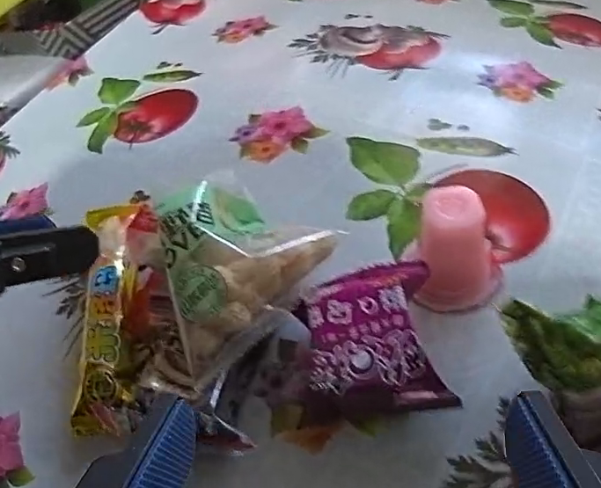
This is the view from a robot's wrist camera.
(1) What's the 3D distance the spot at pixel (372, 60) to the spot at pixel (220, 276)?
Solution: Best guess: 24.8 cm.
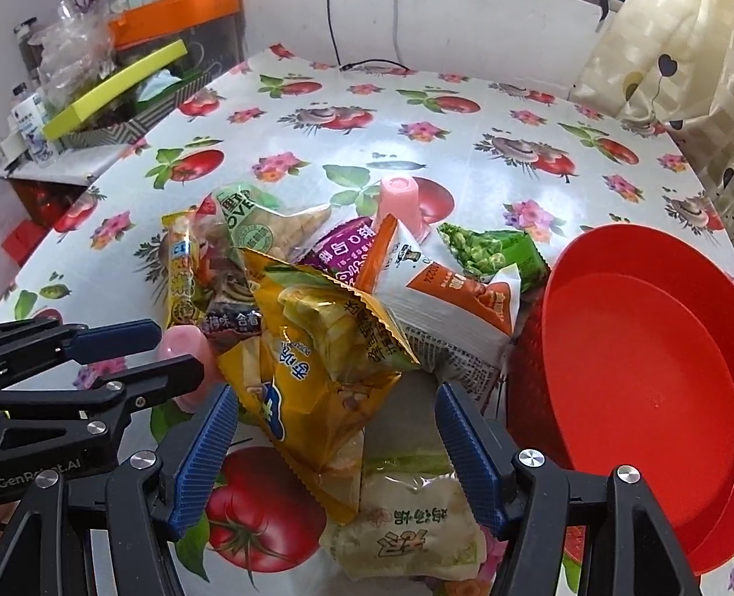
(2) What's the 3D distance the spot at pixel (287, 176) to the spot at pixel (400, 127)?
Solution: Best guess: 15.4 cm.
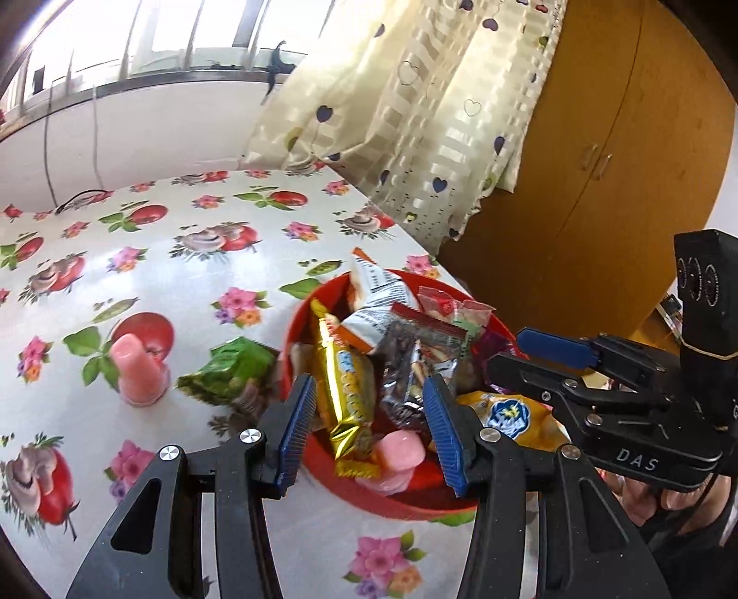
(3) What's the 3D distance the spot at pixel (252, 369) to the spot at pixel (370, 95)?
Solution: Best guess: 65.3 cm.
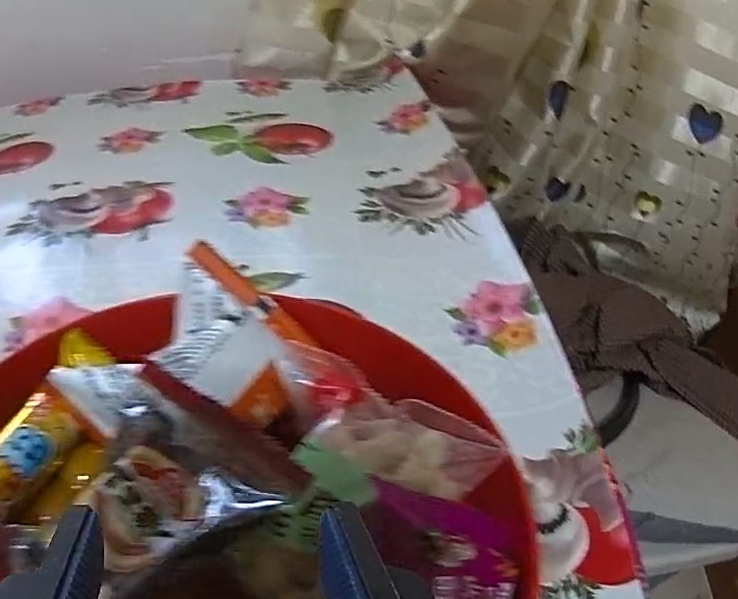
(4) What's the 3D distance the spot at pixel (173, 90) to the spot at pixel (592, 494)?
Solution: Best guess: 54.6 cm.
